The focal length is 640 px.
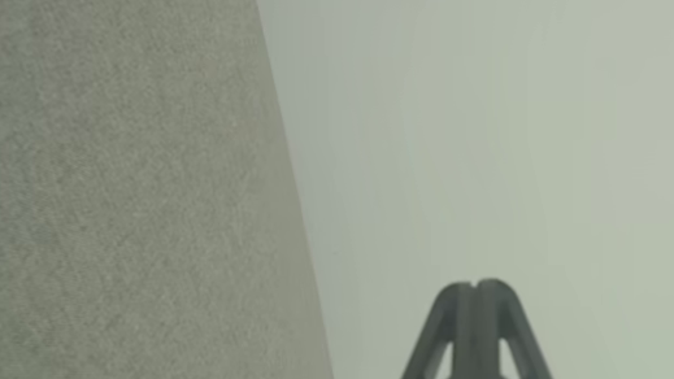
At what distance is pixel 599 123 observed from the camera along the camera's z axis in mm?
613

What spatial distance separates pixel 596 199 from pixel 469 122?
163 millimetres

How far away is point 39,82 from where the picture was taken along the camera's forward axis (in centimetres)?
22.1

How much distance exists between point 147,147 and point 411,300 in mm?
526

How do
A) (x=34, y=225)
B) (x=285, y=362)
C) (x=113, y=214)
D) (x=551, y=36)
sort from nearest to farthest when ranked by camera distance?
(x=34, y=225) → (x=113, y=214) → (x=285, y=362) → (x=551, y=36)

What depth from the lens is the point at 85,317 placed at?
0.233 m

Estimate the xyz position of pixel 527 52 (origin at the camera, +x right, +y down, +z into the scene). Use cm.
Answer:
(17.8, -13.2, 59.8)

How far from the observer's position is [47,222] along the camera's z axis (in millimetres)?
220

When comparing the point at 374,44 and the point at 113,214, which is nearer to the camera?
the point at 113,214

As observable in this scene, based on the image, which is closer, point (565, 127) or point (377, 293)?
point (565, 127)

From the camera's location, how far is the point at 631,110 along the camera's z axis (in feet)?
1.964

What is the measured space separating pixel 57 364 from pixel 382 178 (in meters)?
0.492

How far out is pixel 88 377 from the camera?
23.3 centimetres

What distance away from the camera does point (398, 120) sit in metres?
0.656

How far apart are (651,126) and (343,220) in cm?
34.2

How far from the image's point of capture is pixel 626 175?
24.84 inches

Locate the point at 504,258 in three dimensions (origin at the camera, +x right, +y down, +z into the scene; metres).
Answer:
(0.187, 0.077, 0.709)

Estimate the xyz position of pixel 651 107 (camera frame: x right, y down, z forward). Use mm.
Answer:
(306, -86, 593)

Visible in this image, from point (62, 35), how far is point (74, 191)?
0.162 ft

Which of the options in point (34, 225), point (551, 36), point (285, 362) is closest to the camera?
point (34, 225)

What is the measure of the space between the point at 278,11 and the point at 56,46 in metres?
0.418

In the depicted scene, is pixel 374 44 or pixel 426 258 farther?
pixel 426 258

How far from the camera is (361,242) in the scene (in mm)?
733
